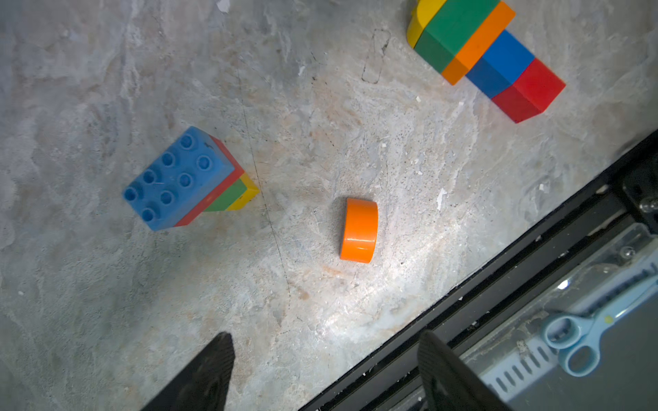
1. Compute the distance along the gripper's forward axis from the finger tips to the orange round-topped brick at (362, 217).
I'd say 5.4 inches.
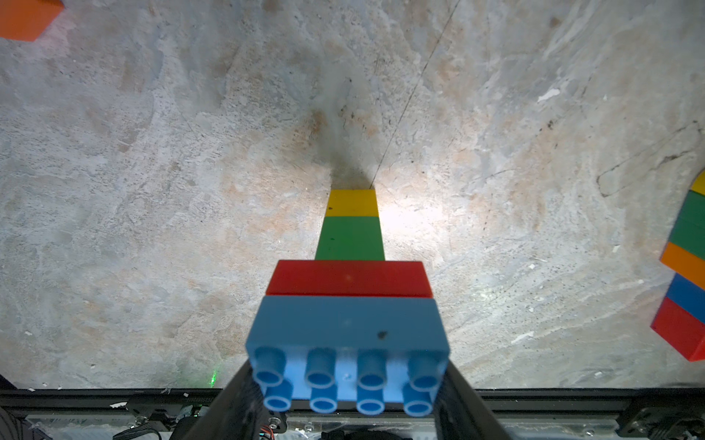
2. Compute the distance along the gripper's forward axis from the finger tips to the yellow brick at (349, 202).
I'd say 3.4 inches.
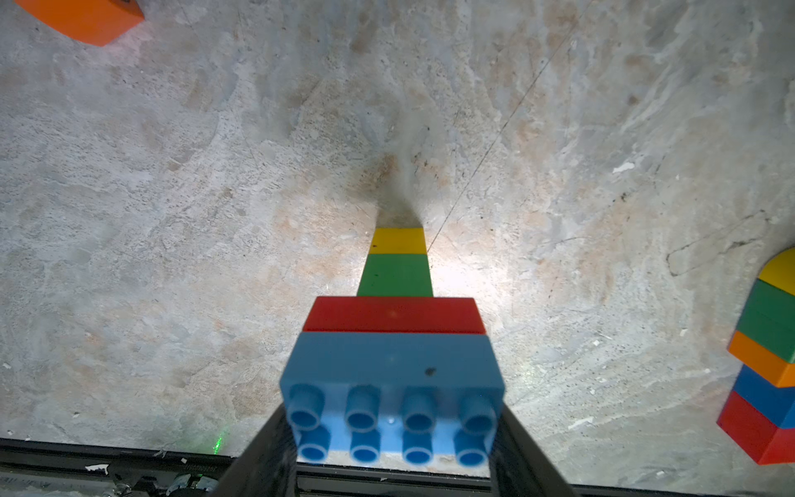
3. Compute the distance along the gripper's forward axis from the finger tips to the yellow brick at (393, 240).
I'd say 3.5 inches.
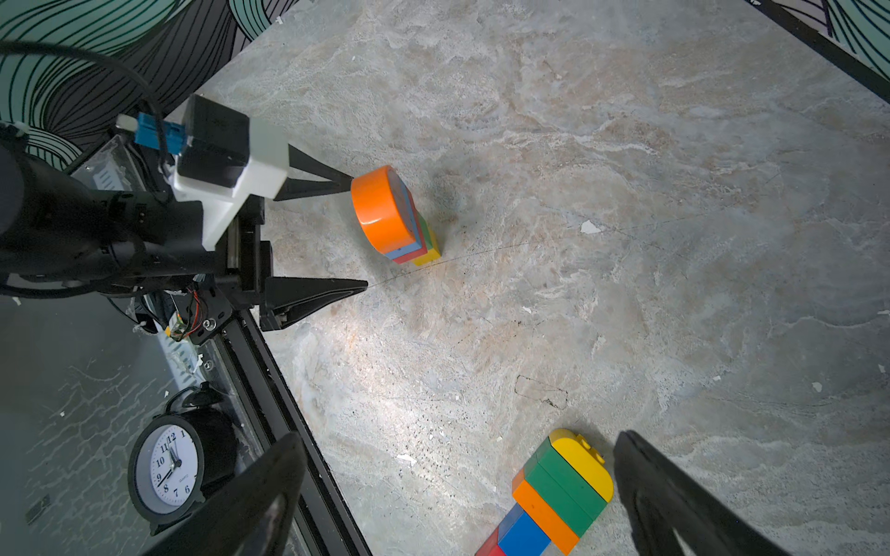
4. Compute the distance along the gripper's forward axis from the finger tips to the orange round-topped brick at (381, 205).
I'd say 6.8 inches.
